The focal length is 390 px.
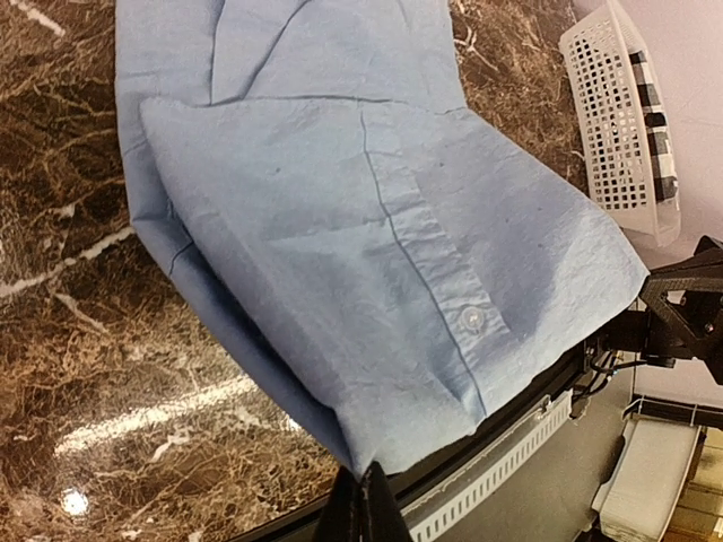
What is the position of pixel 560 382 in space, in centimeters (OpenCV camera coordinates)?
(26.5, 13.9, 42.9)

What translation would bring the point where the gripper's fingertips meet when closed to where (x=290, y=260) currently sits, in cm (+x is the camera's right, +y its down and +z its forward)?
(-3.2, -6.0, 9.7)

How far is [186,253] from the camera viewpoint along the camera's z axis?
162 millimetres

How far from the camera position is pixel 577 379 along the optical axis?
45.3 centimetres

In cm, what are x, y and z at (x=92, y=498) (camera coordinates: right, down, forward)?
(-14.6, 12.7, 15.8)

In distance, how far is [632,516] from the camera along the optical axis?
504 mm

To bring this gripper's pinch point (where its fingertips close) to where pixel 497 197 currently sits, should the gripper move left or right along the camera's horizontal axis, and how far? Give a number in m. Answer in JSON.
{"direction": "right", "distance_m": 0.089}

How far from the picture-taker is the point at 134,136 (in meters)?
0.17

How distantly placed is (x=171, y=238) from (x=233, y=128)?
69 mm

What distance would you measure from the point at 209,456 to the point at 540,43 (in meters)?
0.56

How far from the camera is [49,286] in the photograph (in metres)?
0.15

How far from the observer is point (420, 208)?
0.769 feet

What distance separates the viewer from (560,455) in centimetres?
44.9

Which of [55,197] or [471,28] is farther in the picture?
[471,28]

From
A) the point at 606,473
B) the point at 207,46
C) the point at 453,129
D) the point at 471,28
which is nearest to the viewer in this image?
the point at 207,46

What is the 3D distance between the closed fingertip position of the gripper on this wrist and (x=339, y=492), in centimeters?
2.0

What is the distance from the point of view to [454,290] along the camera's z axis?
0.20 metres

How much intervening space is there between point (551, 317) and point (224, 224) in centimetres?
16.5

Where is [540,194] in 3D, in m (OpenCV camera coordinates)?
(0.117, -0.048, 0.217)

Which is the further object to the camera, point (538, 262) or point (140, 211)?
point (538, 262)

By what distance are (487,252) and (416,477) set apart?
20.1 cm

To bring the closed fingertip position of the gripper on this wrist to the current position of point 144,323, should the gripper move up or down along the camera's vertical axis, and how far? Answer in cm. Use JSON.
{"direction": "up", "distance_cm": 2.8}

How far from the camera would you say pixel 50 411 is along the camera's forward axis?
150 mm

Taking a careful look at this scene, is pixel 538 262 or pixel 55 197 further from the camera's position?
pixel 538 262

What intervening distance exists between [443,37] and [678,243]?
23.55 inches

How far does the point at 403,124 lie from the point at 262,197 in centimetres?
12.1

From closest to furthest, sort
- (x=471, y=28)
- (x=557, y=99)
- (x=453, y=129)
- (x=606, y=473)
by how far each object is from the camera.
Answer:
(x=453, y=129) → (x=471, y=28) → (x=557, y=99) → (x=606, y=473)
